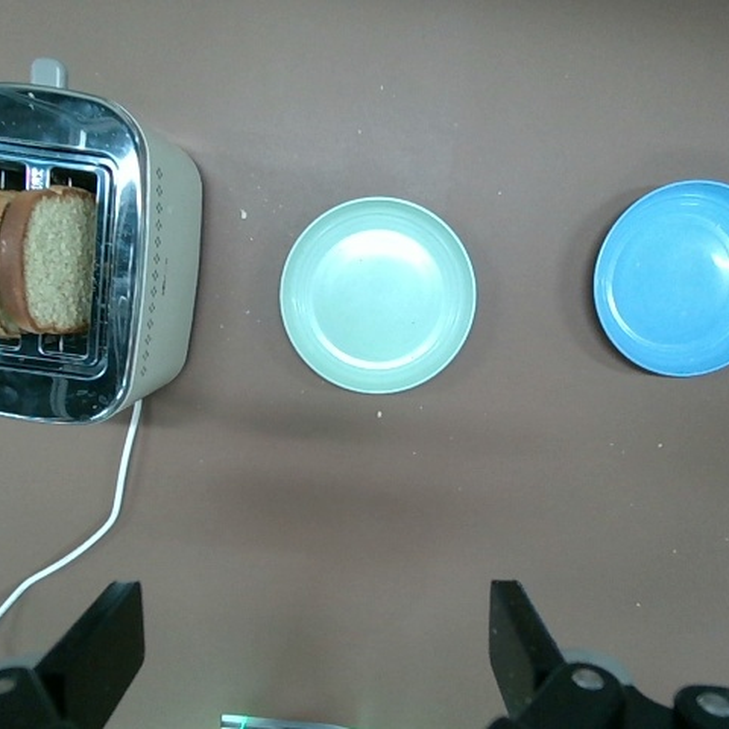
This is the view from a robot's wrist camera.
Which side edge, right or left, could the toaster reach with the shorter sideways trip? Left
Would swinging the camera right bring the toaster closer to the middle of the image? No
